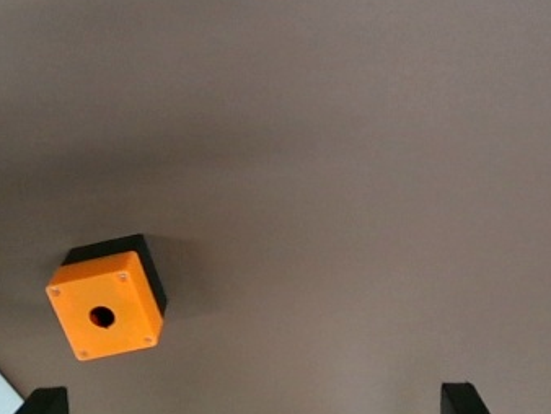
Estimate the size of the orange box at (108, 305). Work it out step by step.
Actual size ~ 9.6 cm
Endpoints: (95, 245), (119, 353)
Apparent size = sqrt((119 - 95)**2 + (353 - 245)**2) = 111 px
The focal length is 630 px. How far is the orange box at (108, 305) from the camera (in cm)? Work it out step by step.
Distance from the camera = focal length * actual size / apparent size = 630 * 9.6 / 111 = 54.5 cm
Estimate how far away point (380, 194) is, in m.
0.554
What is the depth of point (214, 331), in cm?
60.7
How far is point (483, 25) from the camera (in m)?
0.499
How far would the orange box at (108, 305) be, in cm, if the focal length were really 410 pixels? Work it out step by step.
Distance from the camera = focal length * actual size / apparent size = 410 * 9.6 / 111 = 35.5 cm
